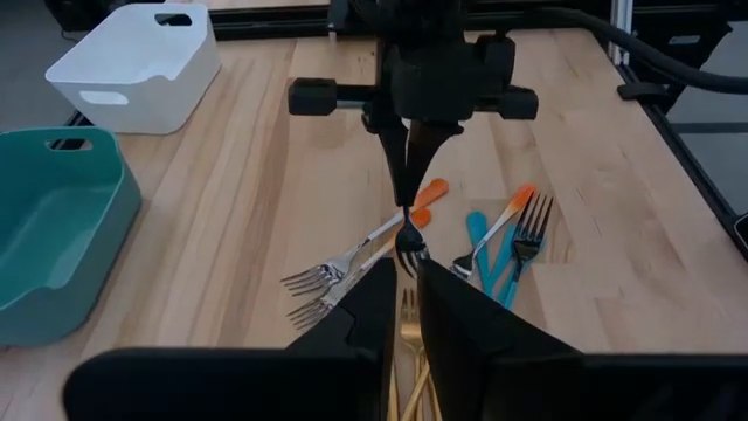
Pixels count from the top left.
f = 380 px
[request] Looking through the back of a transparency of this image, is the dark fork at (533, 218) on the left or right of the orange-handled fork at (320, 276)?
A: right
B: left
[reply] B
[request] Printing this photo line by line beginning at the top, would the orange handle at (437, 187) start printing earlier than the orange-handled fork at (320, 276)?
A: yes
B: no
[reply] A
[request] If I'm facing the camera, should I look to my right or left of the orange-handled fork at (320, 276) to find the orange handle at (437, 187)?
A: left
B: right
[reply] A
